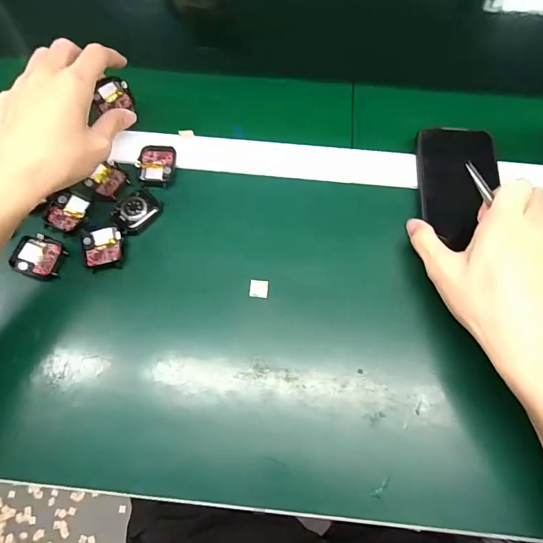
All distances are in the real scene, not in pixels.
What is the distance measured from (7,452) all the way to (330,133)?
0.463 metres

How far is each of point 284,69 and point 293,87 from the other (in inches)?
40.20

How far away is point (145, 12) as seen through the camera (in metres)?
1.082

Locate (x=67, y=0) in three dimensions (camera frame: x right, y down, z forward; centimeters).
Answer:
(-47.5, -63.2, 91.5)

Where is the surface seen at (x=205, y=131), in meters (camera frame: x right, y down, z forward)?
(-0.078, -0.164, 0.459)

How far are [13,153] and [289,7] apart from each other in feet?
3.838

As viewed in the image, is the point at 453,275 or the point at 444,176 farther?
the point at 444,176

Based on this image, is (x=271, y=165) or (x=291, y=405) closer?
(x=291, y=405)

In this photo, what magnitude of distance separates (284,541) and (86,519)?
0.717m

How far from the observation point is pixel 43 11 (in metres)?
0.870

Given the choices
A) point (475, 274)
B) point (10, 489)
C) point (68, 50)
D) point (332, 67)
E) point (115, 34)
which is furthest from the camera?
point (332, 67)

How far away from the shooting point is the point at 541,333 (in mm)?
276

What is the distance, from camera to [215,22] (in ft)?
3.985

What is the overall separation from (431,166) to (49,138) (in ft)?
1.136

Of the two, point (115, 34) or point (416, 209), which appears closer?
point (416, 209)

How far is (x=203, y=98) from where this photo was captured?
445 mm

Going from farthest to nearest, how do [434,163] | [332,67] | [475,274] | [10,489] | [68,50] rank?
[332,67], [10,489], [434,163], [68,50], [475,274]

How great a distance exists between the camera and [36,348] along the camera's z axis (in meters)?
0.343

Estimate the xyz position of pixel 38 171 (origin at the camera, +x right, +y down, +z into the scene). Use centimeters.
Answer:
(-18.3, -7.9, 30.9)

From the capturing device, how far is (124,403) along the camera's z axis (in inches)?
13.10

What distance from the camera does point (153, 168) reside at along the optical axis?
398mm

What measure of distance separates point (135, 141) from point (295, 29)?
111.1 centimetres

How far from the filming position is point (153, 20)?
1.110 meters
